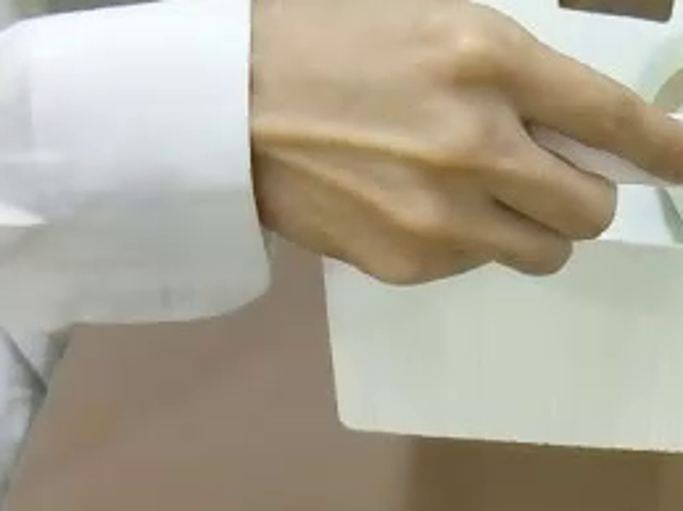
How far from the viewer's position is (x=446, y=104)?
0.24m

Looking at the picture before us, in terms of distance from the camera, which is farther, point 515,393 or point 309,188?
point 515,393

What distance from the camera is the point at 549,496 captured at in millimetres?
527

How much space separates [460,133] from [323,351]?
40.5 centimetres

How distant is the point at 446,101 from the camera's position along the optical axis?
0.789 ft

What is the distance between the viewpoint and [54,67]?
25.9 centimetres

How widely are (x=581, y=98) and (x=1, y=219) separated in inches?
6.55

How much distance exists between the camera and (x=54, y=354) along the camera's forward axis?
2.319 ft

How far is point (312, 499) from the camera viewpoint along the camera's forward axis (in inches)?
22.00

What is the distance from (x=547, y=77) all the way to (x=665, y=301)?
0.472 ft

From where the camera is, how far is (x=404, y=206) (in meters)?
0.25

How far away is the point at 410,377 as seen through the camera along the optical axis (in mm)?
399

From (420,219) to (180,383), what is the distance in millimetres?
419

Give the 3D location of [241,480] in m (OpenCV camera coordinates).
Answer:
(-0.064, 0.137, 0.577)

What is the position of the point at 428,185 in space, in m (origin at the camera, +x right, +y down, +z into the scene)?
(0.022, -0.018, 0.249)

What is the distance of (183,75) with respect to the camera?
0.829ft

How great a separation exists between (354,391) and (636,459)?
213mm

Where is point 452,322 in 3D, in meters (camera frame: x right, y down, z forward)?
(0.044, 0.026, 0.376)

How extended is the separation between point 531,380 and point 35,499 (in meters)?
0.37
